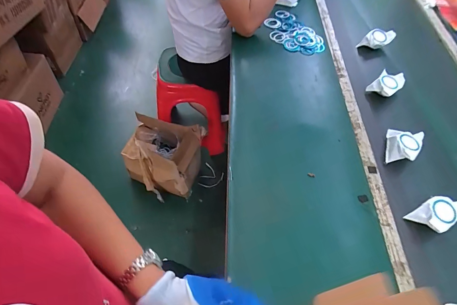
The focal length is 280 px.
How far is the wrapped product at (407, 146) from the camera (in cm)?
73.9
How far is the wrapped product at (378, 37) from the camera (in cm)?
100.0
